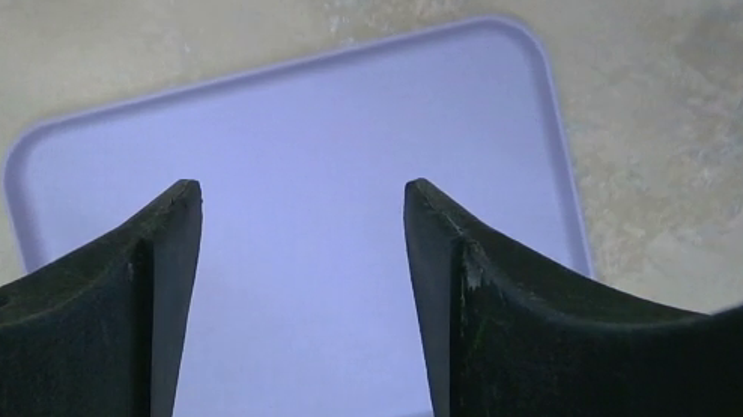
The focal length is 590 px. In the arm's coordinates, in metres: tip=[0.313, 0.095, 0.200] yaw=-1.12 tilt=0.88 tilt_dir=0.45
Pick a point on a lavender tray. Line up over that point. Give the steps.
Lavender tray: at (304, 371)
Going straight down, the gripper lands at: (303, 150)
Gap right in the image ≈ 0.001 m
Gap up in the image ≈ -0.127 m
Image right, in the arm's axes = (cos(yaw), sin(yaw)) = (cos(-1.12), sin(-1.12)) = (0.436, -0.900)
Image up, in the arm's axes = (-sin(yaw), cos(yaw)) = (0.900, 0.436)
Move = gap right × image right + gap up × image up = 0.001 × (0.436, -0.900) + (-0.127) × (0.900, 0.436) = (-0.114, -0.056) m
New position = tip + move = (0.313, 0.095) + (-0.114, -0.056) = (0.199, 0.039) m
Distance to move = √((-0.114)² + (-0.056)²) = 0.127 m
Already lined up (within 0.02 m)? 0.127 ≥ 0.02, so no
